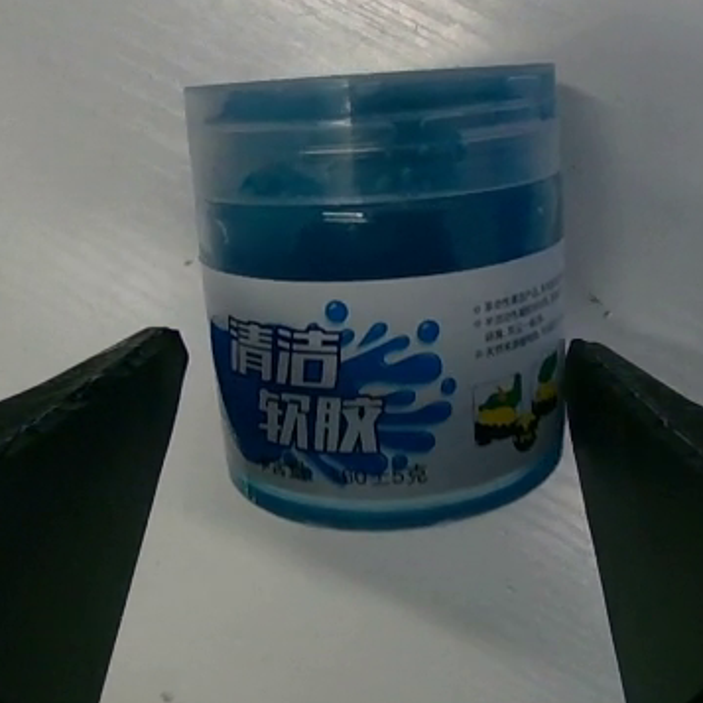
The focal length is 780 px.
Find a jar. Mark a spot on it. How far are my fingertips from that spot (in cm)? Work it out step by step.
Where the fingertips would meet: pixel (368, 353), depth ≈ 14.9 cm
Jar: pixel (377, 308), depth ≈ 11.1 cm
Forward = object depth - fingertip depth = 11.1 - 14.9 = -3.8 cm
Right of the fingertips ≈ 0.3 cm
Down from the fingertips ≈ -1.1 cm
Straight-line distance = √(forward² + right² + down²) = √((-3.8)² + 0.3² + (-1.1)²) = 4.0 cm
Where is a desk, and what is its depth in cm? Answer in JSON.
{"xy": [8, 24], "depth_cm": 17.3}
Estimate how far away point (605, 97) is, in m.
0.161
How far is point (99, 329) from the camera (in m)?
0.187
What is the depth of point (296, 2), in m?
0.164
